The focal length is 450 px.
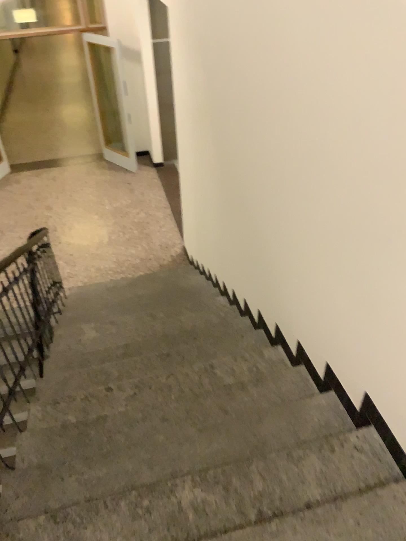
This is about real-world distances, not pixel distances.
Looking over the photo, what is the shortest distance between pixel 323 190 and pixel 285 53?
661 millimetres

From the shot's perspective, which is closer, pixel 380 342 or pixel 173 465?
pixel 380 342

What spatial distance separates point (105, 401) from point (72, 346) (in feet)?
3.42

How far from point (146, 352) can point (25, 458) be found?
1.14 metres

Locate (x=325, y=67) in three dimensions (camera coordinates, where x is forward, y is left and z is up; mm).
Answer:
(1787, -488, 780)

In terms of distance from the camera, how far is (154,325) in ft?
12.1

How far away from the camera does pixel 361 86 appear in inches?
62.9

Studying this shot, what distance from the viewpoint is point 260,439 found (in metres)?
2.03

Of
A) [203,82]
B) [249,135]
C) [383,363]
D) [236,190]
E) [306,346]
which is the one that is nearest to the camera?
[383,363]

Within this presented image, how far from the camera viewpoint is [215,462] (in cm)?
190

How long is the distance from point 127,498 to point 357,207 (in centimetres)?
143

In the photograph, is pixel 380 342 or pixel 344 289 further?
pixel 344 289

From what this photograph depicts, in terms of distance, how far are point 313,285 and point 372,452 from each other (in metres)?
0.83

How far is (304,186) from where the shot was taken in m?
2.20

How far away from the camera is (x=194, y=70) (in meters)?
3.78

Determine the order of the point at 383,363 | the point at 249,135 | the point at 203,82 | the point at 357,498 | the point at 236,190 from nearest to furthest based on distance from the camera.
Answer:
1. the point at 357,498
2. the point at 383,363
3. the point at 249,135
4. the point at 236,190
5. the point at 203,82

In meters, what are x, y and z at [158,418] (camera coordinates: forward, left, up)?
(2.29, 0.22, -0.78)

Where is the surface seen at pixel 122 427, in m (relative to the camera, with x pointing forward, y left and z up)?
(2.25, 0.40, -0.81)

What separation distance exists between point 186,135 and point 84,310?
1.97 meters

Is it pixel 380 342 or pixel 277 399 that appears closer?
pixel 380 342

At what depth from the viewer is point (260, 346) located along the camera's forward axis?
2.91 meters

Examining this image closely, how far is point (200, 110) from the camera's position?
398 cm

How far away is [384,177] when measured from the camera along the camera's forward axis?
154 centimetres
